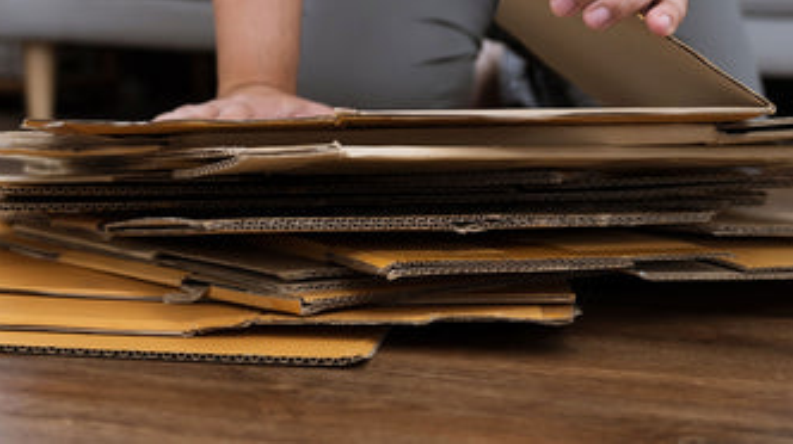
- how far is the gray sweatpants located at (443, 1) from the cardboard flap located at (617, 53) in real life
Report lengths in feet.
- ~2.1 feet
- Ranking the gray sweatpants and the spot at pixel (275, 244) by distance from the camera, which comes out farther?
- the gray sweatpants
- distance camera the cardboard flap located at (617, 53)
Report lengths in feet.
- ~4.1 feet
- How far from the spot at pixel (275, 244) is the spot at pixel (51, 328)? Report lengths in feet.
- ~0.5 feet
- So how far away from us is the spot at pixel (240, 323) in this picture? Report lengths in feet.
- ~3.6 feet
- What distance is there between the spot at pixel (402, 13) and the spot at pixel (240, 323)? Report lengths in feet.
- ~2.7 feet
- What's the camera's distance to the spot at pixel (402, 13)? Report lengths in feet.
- ~6.2 feet
